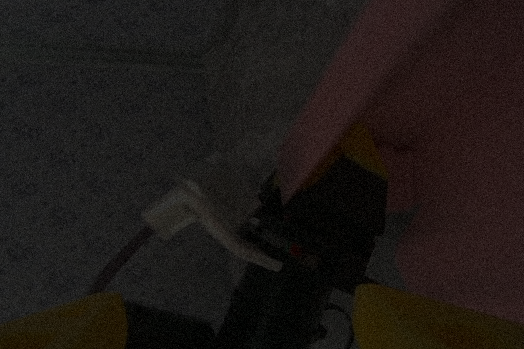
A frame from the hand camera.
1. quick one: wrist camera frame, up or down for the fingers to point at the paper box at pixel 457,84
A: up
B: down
A
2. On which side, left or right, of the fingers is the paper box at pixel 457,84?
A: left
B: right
B
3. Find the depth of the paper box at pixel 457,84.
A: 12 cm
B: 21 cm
B
